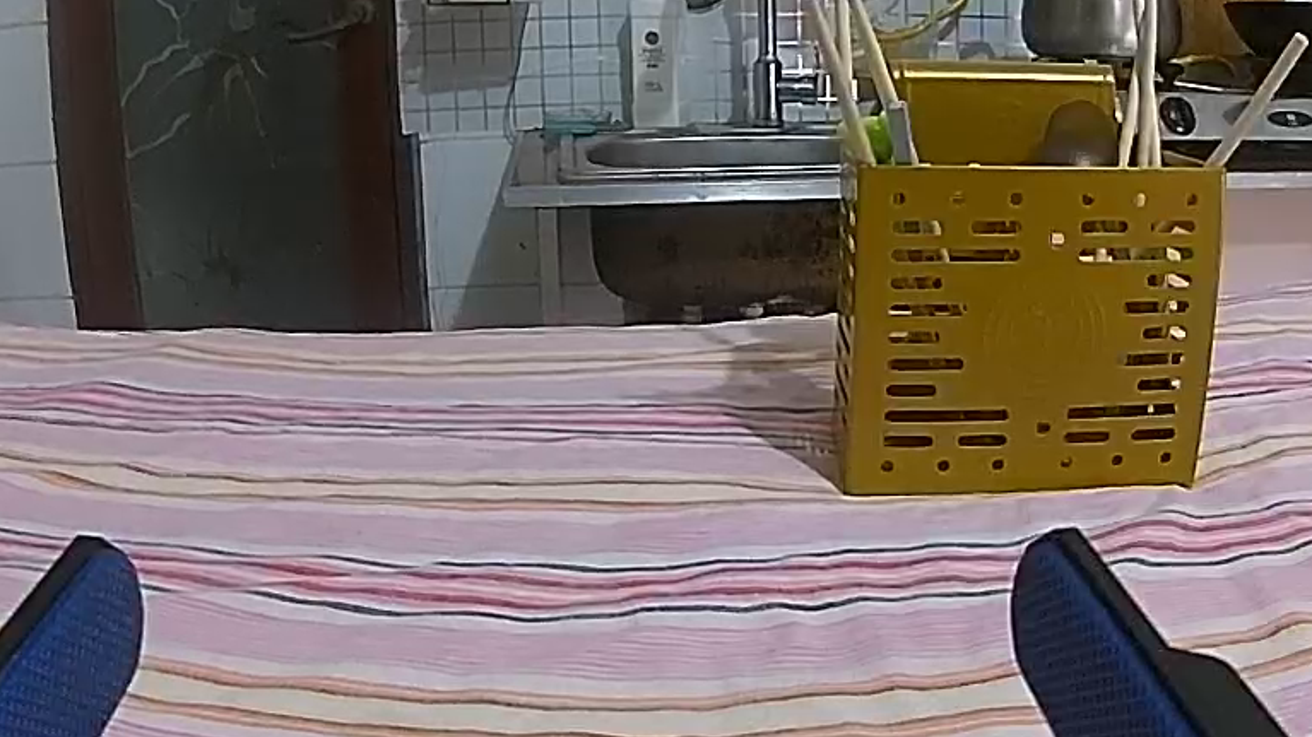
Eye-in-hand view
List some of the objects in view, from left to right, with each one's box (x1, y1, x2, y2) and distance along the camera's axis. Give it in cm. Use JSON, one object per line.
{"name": "metal sink", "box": [585, 128, 842, 174], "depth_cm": 143.0}
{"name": "yellow metal utensil holder", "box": [836, 164, 1225, 494], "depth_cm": 37.9}

